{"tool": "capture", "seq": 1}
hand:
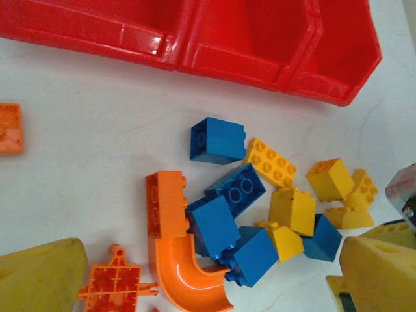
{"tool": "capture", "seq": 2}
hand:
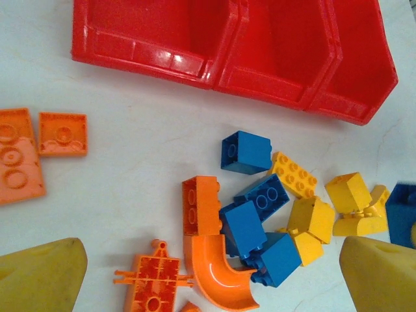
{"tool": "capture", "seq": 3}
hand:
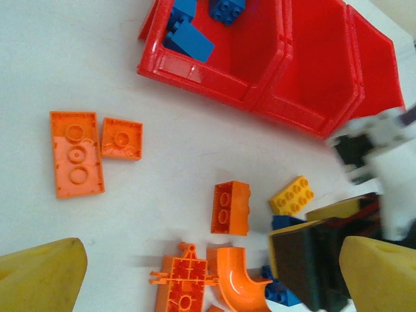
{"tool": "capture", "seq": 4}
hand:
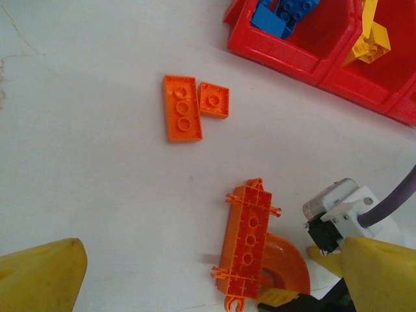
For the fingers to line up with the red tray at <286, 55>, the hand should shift 8.1 cm to the right.
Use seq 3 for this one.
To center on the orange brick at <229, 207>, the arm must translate right.
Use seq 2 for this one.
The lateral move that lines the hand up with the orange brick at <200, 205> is 0.9 cm to the left.
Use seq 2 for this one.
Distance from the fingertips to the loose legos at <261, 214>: 16.2 cm.
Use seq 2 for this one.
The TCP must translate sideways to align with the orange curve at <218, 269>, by 0.7 cm to the right.
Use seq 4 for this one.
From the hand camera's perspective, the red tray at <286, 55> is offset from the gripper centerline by 5.0 cm up.
